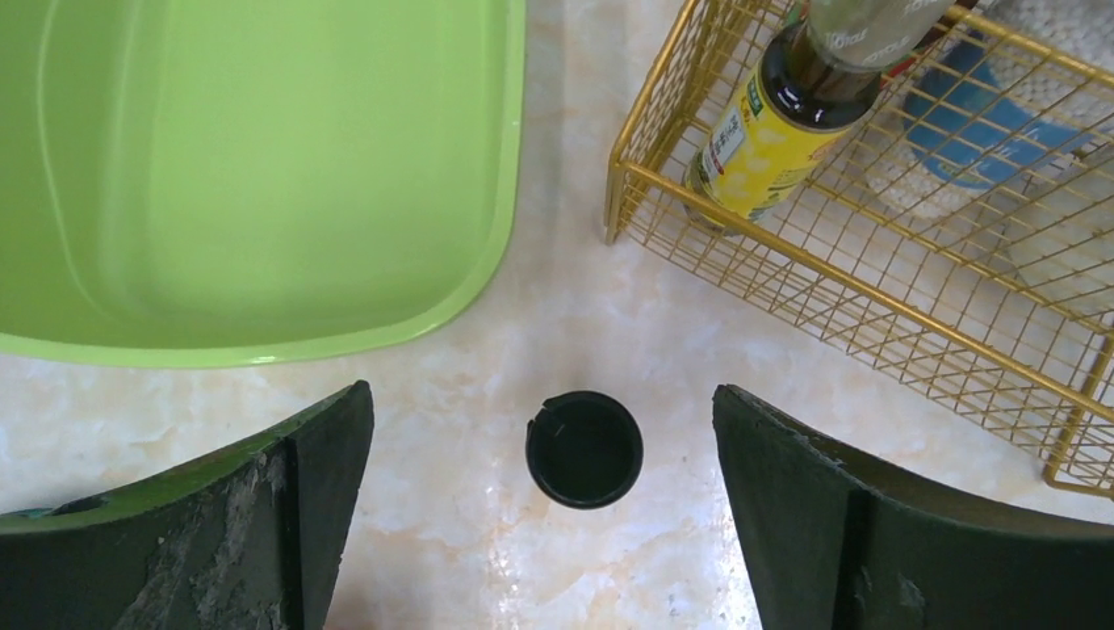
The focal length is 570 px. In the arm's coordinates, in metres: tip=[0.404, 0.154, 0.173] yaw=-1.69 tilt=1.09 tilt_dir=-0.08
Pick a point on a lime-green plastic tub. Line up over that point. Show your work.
Lime-green plastic tub: pixel (260, 147)
Going straight down, the gripper lands at: (556, 410)
Gap right in the image ≈ -0.184 m
Gap up in the image ≈ 0.160 m
Image right, in the arm's axes = (cos(yaw), sin(yaw)) = (cos(-1.69), sin(-1.69)) = (-0.119, -0.993)
Image up, in the arm's axes = (-sin(yaw), cos(yaw)) = (0.993, -0.119)
Move = gap right × image right + gap up × image up = -0.184 × (-0.119, -0.993) + 0.160 × (0.993, -0.119) = (0.181, 0.164) m
Goal = tip + move = (0.404, 0.154) + (0.181, 0.164) = (0.585, 0.318) m
Length of the move = √(0.181² + 0.164²) = 0.244 m
Already lined up (within 0.02 m)? 0.244 ≥ 0.02, so no
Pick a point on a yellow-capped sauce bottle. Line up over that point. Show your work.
Yellow-capped sauce bottle: pixel (802, 99)
Going straight down, the gripper lands at: (556, 410)
Gap right in the image ≈ 0.076 m
Gap up in the image ≈ 0.089 m
Image right, in the arm's axes = (cos(yaw), sin(yaw)) = (cos(-1.69), sin(-1.69)) = (-0.119, -0.993)
Image up, in the arm's axes = (-sin(yaw), cos(yaw)) = (0.993, -0.119)
Move = gap right × image right + gap up × image up = 0.076 × (-0.119, -0.993) + 0.089 × (0.993, -0.119) = (0.079, -0.086) m
Goal = tip + move = (0.404, 0.154) + (0.079, -0.086) = (0.483, 0.068) m
Length of the move = √(0.079² + (-0.086)²) = 0.117 m
Already lined up (within 0.02 m)? 0.117 ≥ 0.02, so no
